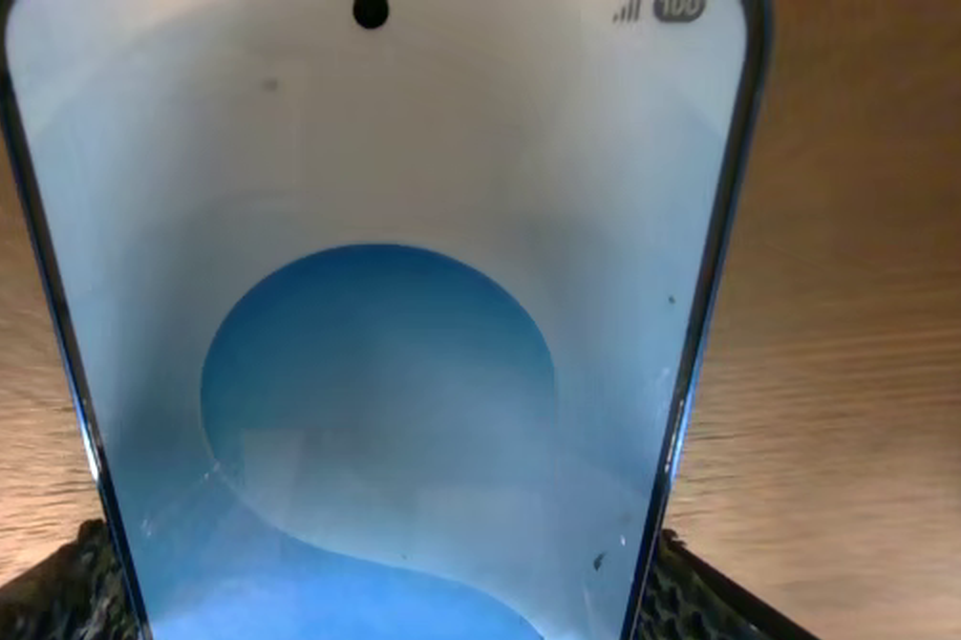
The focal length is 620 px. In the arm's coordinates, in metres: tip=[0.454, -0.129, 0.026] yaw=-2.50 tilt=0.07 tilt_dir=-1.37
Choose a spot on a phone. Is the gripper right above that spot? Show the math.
Phone: at (379, 199)
Where the gripper would land: (392, 564)
Offset right in the image ≈ -0.003 m
Offset up in the image ≈ 0.057 m
Image right, in the arm's axes = (cos(yaw), sin(yaw)) = (cos(-2.50), sin(-2.50)) = (-0.801, -0.598)
Image up, in the arm's axes = (-sin(yaw), cos(yaw)) = (0.598, -0.801)
Move = offset right × image right + offset up × image up = -0.003 × (-0.801, -0.598) + 0.057 × (0.598, -0.801) = (0.036, -0.044) m
Goal = tip + move = (0.454, -0.129) + (0.036, -0.044) = (0.490, -0.173) m
Distance to move = √(0.036² + (-0.044)²) = 0.057 m
Lined up (within 0.02 m)? 0.057 ≥ 0.02, so no
